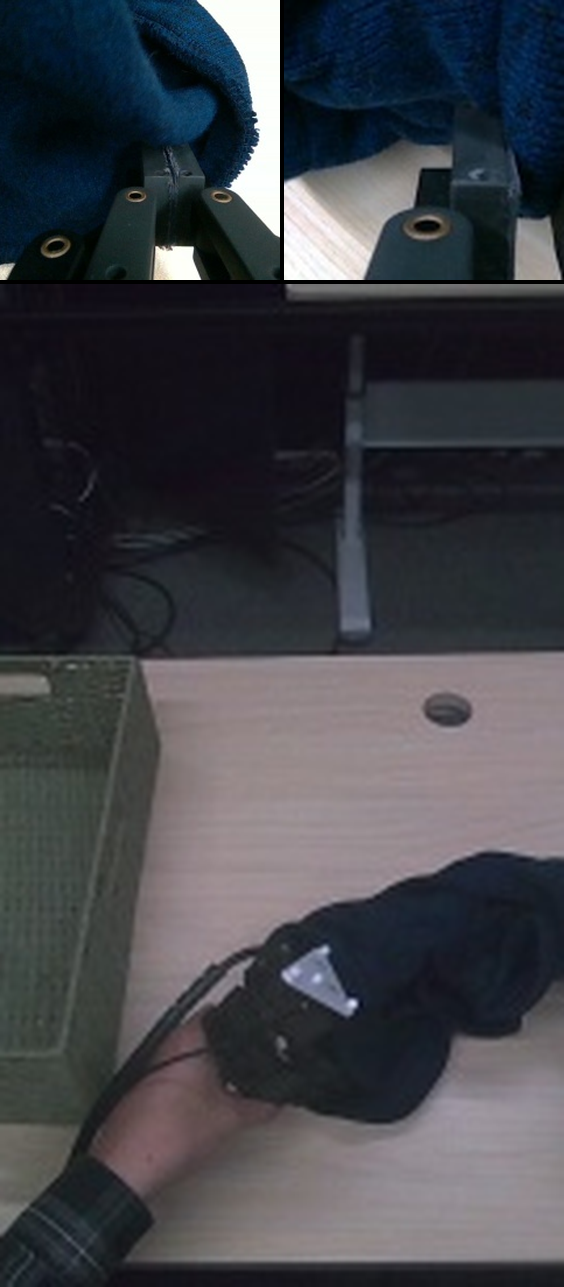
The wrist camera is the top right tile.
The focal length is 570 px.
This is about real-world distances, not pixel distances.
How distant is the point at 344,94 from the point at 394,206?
0.09 m

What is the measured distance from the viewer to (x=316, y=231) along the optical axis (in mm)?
180

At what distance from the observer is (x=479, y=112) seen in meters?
0.09

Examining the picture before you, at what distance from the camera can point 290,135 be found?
0.14 m

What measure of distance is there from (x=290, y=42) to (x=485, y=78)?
0.104 feet

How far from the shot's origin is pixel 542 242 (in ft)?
0.54

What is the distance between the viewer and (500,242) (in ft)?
0.25

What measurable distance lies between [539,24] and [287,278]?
12.9 centimetres

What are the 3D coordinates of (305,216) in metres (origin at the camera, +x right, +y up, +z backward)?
(-0.036, -0.024, -0.183)

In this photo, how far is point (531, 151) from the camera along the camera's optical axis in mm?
82

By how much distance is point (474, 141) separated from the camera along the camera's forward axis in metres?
0.08

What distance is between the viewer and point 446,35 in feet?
0.27

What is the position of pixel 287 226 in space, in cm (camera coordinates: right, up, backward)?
(-4.2, -2.7, -18.2)

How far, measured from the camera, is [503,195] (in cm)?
7.3

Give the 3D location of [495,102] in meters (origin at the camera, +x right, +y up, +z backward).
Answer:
(0.011, 0.006, -0.086)
